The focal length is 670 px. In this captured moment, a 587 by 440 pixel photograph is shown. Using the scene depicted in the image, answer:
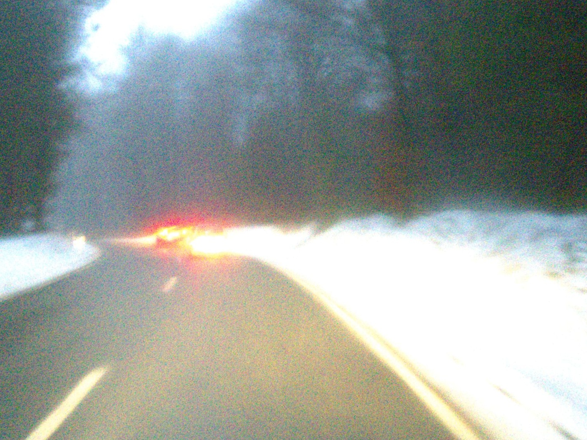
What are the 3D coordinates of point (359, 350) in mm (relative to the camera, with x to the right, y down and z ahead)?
(768, 1446, 7844)

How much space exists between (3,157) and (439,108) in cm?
1956

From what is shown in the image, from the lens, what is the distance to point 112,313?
11047mm

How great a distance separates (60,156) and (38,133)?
10.0ft

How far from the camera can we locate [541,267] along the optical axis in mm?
10269

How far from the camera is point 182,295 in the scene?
1393 centimetres

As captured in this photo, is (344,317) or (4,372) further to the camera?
(344,317)

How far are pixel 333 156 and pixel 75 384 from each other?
99.6ft

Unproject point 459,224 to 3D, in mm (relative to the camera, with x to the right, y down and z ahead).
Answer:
(4018, 118, 16352)

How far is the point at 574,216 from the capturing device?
1250 cm

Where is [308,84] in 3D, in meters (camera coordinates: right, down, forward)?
(0.58, -5.11, 26.53)

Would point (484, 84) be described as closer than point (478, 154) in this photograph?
Yes

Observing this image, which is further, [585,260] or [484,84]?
[484,84]

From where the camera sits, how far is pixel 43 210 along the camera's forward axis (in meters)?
40.9

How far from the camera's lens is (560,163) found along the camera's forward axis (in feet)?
51.5

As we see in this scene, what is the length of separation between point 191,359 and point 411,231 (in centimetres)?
1359

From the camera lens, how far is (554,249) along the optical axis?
10631 mm

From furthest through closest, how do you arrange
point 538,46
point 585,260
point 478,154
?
point 478,154
point 538,46
point 585,260

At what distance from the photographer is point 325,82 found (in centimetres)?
2688

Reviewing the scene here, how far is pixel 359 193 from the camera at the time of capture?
2981cm

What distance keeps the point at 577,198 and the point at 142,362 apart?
9.24 m

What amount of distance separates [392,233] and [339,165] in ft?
48.4

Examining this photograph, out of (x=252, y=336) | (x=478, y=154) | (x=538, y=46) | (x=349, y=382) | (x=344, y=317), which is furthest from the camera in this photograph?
(x=478, y=154)
